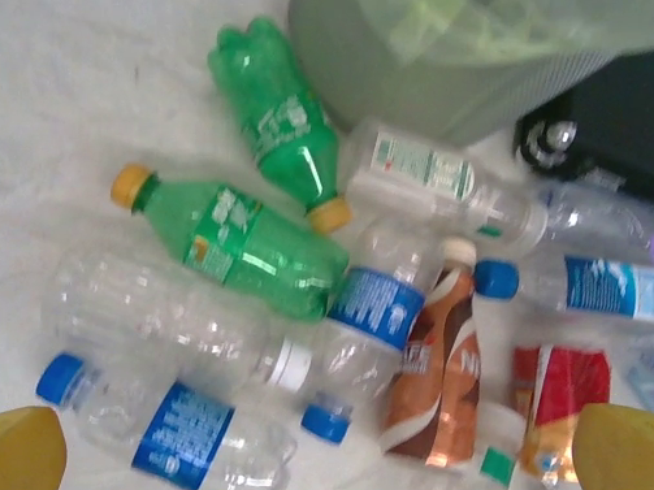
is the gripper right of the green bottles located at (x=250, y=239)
Yes
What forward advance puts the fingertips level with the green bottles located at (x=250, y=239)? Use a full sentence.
The axial distance from the jaws to the green bottles located at (x=250, y=239) is 0.217 m.
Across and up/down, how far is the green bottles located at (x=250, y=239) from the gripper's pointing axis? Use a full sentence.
The alignment correction needed for the green bottles located at (x=250, y=239) in the gripper frame is 0.040 m to the left and 0.066 m down.
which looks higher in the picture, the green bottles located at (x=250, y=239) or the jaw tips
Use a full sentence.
The green bottles located at (x=250, y=239) is higher in the picture.
